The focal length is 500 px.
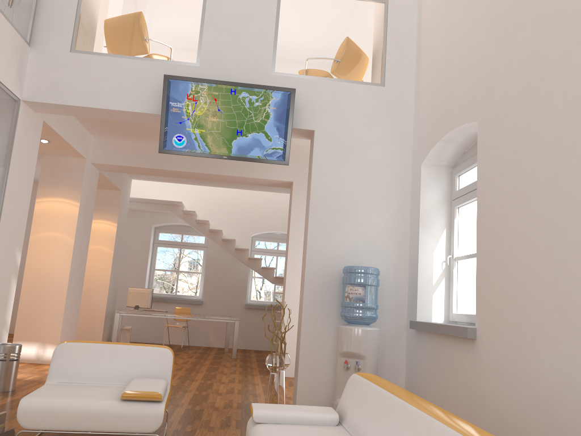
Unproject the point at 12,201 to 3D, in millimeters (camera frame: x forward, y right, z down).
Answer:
(5337, -2952, -178)

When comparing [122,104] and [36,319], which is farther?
[36,319]

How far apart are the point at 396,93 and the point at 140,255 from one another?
7697 millimetres

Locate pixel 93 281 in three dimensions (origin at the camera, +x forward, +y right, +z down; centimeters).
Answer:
(943, -369, 119)

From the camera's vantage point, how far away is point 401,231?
5.50 metres

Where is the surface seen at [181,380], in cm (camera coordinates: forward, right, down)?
(649, -140, 210)

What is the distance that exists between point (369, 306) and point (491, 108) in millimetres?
2145

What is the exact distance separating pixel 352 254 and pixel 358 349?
1058mm

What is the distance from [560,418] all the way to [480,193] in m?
1.73

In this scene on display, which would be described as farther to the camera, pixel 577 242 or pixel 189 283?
pixel 189 283

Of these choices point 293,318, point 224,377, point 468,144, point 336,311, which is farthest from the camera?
point 293,318

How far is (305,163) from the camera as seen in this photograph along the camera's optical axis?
26.5ft

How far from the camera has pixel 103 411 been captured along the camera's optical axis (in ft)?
10.8

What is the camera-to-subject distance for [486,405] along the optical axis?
3.50 meters

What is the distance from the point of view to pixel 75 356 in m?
3.88

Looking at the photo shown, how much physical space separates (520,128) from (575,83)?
0.58 m

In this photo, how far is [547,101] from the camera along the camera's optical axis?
3.08 metres

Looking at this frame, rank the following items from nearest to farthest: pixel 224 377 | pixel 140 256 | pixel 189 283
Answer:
pixel 224 377 → pixel 140 256 → pixel 189 283

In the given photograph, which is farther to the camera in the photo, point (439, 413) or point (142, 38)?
point (142, 38)

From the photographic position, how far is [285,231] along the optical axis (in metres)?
11.9

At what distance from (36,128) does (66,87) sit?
28.3 inches

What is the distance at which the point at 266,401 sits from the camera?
5.11m

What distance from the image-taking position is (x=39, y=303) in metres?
7.16
